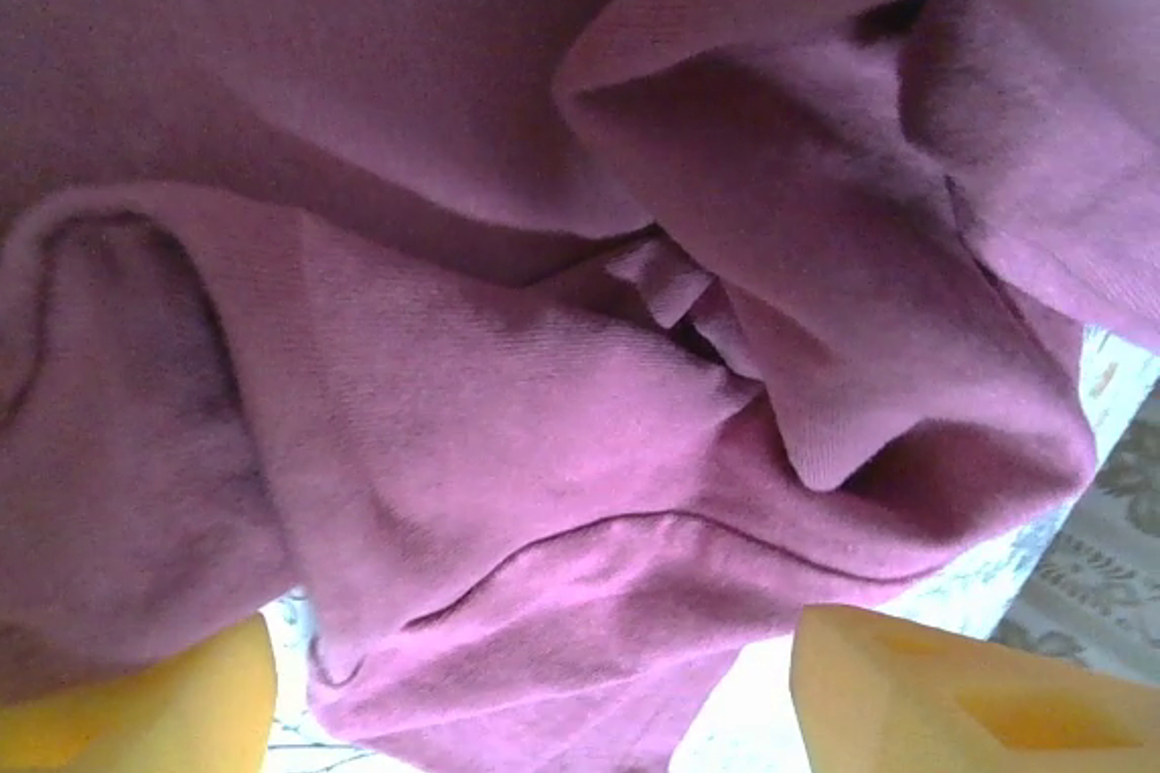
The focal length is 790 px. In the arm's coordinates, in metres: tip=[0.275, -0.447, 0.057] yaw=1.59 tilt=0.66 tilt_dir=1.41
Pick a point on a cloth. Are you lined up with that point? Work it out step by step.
Cloth: pixel (471, 372)
Spot straight below the gripper: (455, 558)
Offset right in the image ≈ 0.005 m
Offset up in the image ≈ 0.026 m
Image right, in the arm's axes = (cos(yaw), sin(yaw)) = (cos(1.59), sin(1.59)) = (-0.019, 1.000)
Image up, in the arm's axes = (-sin(yaw), cos(yaw)) = (-1.000, -0.019)
Move = offset right × image right + offset up × image up = 0.005 × (-0.019, 1.000) + 0.026 × (-1.000, -0.019) = (-0.026, 0.005) m
New position = tip + move = (0.275, -0.447) + (-0.026, 0.005) = (0.249, -0.442) m
Length of the move = √((-0.026)² + 0.005²) = 0.026 m
Lined up (within 0.02 m)? 0.026 ≥ 0.02, so no
